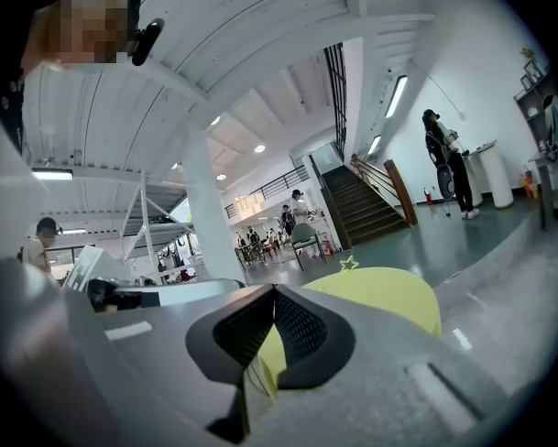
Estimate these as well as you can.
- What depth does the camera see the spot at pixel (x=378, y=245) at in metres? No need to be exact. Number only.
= 2.0
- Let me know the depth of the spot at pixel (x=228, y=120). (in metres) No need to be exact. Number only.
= 4.8
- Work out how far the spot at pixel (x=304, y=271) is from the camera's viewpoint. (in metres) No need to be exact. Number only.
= 2.3
